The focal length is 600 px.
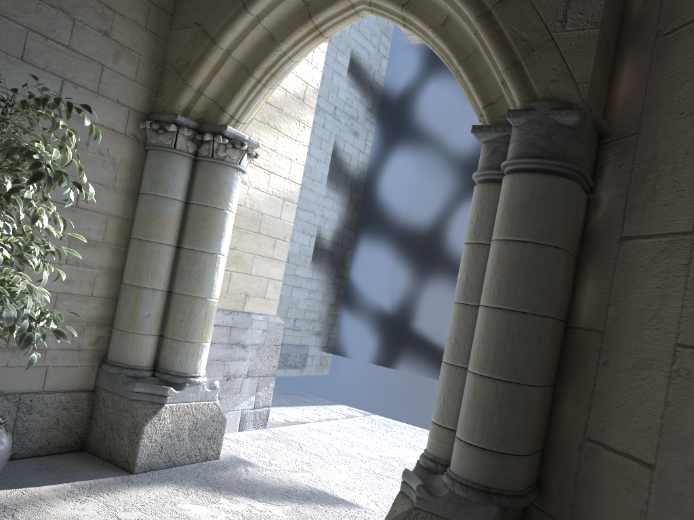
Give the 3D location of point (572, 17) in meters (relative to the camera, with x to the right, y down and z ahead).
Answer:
(0.76, -0.91, 2.02)

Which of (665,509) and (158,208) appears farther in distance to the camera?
(158,208)

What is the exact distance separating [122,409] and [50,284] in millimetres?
679

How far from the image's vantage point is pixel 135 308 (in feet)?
9.73

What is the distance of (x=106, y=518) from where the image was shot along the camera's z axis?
2283 millimetres

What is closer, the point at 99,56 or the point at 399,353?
the point at 99,56

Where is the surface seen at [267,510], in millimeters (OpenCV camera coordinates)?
(-356, 993, 2681)

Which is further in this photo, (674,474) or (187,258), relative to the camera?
(187,258)

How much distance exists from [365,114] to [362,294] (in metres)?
1.41

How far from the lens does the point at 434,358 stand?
4.13m

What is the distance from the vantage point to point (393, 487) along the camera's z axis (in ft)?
11.1

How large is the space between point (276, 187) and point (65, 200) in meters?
1.81

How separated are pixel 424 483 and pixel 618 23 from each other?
5.95 ft

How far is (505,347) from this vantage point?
6.48 ft

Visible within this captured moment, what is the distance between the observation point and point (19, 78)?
8.22 feet

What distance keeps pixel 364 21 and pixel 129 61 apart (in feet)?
18.8

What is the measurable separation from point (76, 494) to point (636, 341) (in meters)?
2.20

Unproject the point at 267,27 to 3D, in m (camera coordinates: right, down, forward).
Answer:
(-0.38, -1.26, 2.90)

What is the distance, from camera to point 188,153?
3.02 meters

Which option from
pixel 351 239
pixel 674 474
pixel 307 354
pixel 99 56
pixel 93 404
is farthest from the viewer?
pixel 307 354

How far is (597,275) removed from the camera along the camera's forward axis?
2076mm

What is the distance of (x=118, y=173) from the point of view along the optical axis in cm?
297

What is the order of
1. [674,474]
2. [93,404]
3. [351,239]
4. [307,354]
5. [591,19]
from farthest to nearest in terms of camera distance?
[307,354] > [351,239] > [93,404] > [591,19] > [674,474]
